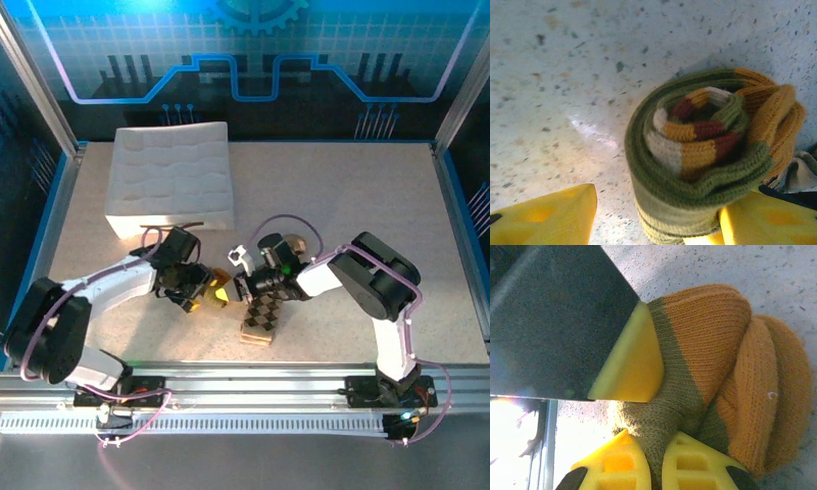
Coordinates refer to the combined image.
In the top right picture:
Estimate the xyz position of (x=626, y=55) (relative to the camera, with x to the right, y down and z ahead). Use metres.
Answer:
(-0.011, -0.026, 0.076)

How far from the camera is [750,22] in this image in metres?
0.088

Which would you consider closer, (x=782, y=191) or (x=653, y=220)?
(x=653, y=220)

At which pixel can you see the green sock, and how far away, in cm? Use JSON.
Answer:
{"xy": [705, 153], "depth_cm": 6.4}

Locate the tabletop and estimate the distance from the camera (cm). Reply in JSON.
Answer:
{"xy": [567, 76], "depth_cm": 7.3}

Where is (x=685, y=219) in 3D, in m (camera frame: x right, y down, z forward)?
(0.011, 0.035, 0.072)

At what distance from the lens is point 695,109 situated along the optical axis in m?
0.078

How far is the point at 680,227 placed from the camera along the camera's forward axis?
7.9 centimetres

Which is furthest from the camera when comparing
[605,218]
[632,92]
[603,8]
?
[605,218]

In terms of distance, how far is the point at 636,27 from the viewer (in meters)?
0.072

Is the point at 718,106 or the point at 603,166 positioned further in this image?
the point at 603,166

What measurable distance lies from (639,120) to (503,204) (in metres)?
0.078

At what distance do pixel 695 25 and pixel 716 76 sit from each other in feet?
0.084

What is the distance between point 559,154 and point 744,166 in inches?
3.06

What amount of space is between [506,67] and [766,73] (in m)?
0.121

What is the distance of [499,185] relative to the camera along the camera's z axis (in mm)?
89

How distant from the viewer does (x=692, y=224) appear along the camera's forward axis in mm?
77

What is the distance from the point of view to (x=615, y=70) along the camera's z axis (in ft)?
0.257

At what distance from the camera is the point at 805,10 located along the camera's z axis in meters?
0.095
